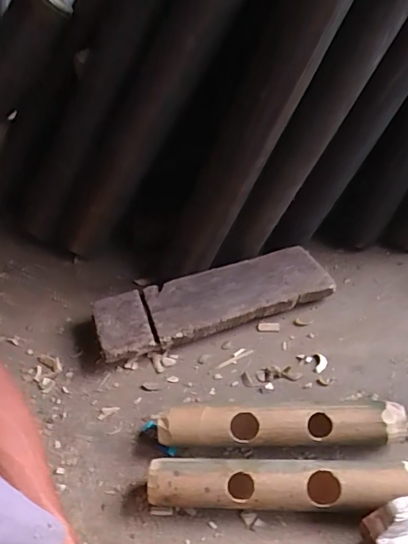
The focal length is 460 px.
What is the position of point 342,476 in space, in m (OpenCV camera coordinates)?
(0.136, 0.202, 0.445)

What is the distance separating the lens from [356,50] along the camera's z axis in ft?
1.539

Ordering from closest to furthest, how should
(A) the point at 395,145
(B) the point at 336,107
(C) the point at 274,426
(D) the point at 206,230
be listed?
(C) the point at 274,426 < (B) the point at 336,107 < (A) the point at 395,145 < (D) the point at 206,230

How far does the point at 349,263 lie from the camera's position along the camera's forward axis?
0.742m

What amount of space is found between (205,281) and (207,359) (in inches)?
4.76

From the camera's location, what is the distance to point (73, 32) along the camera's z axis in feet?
2.562

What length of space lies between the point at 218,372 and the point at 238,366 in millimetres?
27

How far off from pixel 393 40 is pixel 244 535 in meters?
0.523

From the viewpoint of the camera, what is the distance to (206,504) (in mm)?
453

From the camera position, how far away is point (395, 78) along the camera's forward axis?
1.680 feet

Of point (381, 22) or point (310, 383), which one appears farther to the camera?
point (310, 383)

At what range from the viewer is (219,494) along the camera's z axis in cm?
45.1

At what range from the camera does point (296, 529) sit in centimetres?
45.5

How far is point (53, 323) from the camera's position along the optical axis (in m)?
0.703

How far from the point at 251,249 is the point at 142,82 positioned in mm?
282

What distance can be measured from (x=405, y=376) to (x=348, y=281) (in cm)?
17.9

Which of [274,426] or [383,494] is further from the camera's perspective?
[274,426]

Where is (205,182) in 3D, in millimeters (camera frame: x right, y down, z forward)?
(2, -137, 724)

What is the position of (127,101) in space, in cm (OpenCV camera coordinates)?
(-11.2, -24.9, 69.9)

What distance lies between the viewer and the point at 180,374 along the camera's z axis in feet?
2.008

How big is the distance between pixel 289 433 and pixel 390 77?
0.399 meters

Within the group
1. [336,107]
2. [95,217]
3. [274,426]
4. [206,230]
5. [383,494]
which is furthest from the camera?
[95,217]
